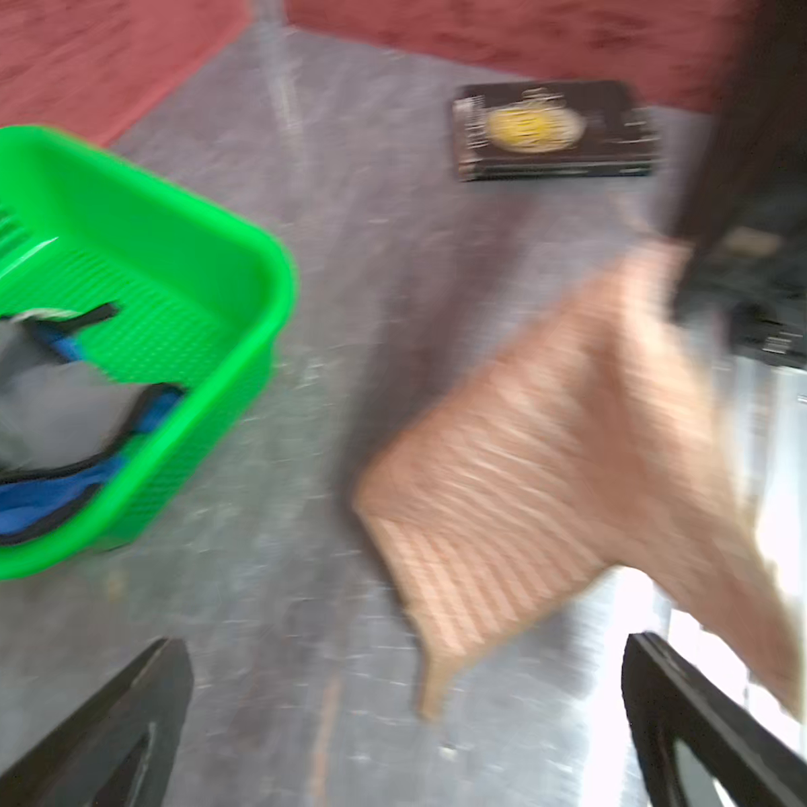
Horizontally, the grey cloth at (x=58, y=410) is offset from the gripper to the left.
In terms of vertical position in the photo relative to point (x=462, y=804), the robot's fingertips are further up.
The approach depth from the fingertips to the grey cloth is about 19 cm.
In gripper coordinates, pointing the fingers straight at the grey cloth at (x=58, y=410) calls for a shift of 22 cm to the left and 5 cm down.
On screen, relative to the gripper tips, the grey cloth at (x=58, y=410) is higher.
